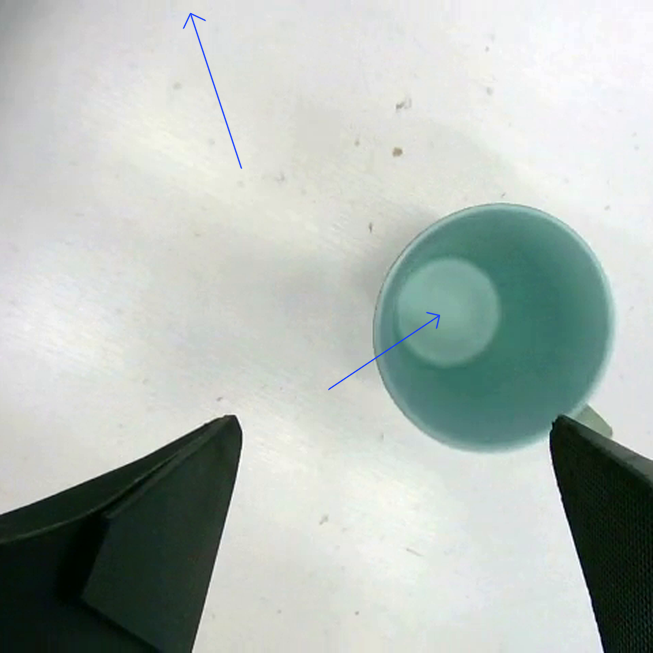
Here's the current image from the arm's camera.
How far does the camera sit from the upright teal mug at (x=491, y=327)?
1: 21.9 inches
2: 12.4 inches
2
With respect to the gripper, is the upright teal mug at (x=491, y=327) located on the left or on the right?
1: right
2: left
1
